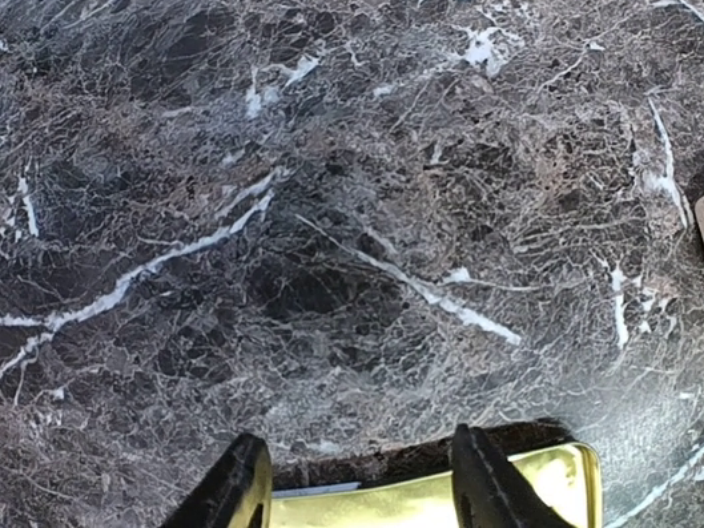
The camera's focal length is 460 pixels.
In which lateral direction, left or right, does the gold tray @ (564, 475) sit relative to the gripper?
Relative to the gripper, the gold tray @ (564, 475) is on the right.
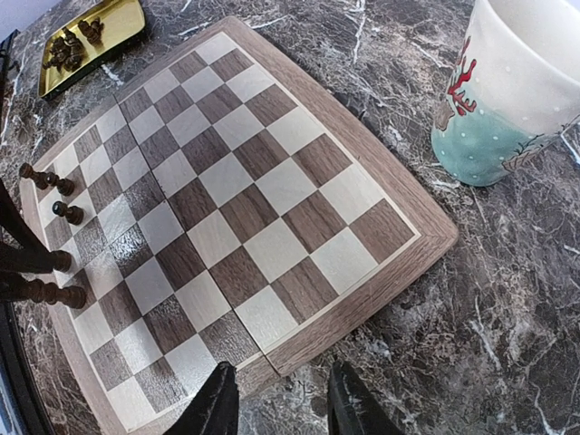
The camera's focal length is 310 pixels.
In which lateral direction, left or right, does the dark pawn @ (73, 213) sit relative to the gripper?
Relative to the gripper, the dark pawn @ (73, 213) is on the left.
